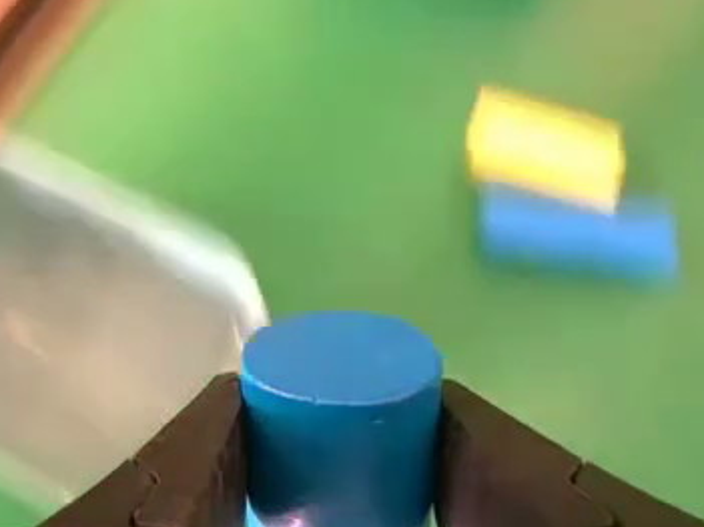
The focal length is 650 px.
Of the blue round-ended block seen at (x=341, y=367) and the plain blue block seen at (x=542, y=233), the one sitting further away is the plain blue block.
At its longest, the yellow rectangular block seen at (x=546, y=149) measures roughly 2.6 inches.
